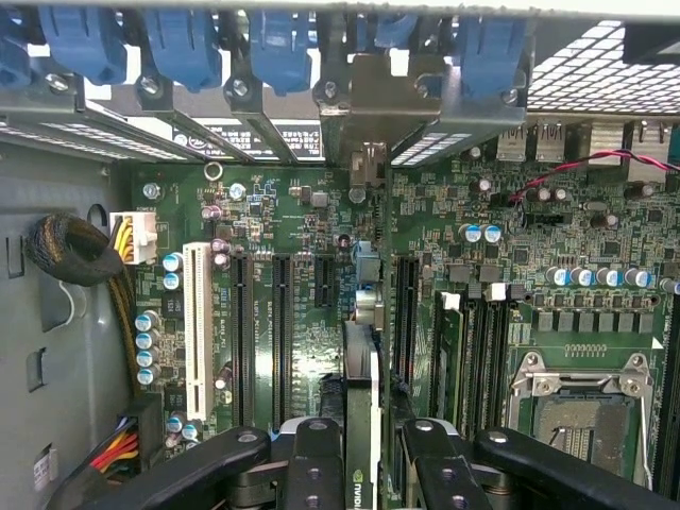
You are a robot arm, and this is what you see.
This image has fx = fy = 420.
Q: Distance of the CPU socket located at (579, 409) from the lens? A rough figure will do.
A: ~9 in
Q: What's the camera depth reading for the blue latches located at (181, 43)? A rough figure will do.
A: ~3 in
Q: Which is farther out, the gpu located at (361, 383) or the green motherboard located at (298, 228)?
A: the green motherboard
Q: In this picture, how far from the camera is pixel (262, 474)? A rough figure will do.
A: ~4 in
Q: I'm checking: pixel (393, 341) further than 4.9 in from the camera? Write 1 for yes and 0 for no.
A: 1
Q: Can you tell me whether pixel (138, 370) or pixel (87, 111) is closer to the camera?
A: pixel (87, 111)
